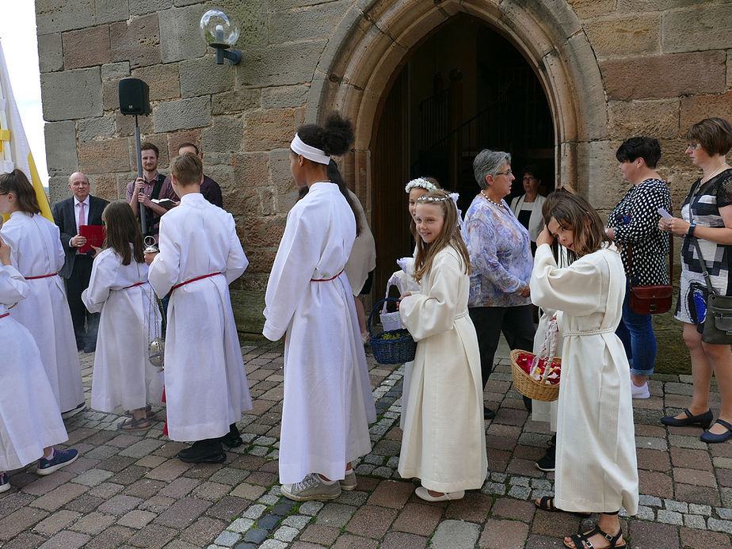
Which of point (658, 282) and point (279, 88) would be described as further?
point (279, 88)

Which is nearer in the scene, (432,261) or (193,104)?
(432,261)

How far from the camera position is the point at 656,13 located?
4543 millimetres

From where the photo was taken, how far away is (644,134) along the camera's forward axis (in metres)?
4.66

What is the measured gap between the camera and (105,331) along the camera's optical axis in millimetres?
4090

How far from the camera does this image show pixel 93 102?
6867 millimetres

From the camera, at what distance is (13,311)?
13.3 ft

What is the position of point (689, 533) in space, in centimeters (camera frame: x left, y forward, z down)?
(-140, 266, 112)

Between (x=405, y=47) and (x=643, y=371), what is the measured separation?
11.4 feet

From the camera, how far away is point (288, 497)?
3.13 metres

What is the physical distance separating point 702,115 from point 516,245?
1950 millimetres

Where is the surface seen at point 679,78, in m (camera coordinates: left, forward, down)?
(-2.31, 4.53, -1.44)

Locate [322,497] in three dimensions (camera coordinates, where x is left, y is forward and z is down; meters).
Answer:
(0.22, 3.09, 1.12)

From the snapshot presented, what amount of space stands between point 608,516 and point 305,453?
1395 millimetres

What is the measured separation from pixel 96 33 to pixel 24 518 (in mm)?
5438

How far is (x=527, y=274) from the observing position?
3895 millimetres

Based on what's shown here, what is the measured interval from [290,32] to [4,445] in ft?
13.9

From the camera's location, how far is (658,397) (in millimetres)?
4297

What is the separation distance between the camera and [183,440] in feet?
11.5

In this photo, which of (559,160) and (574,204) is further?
(559,160)

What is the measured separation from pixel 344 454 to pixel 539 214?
13.3 ft

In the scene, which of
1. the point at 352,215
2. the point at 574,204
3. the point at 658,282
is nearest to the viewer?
the point at 574,204

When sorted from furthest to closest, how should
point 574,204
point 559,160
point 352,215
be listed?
point 559,160
point 352,215
point 574,204
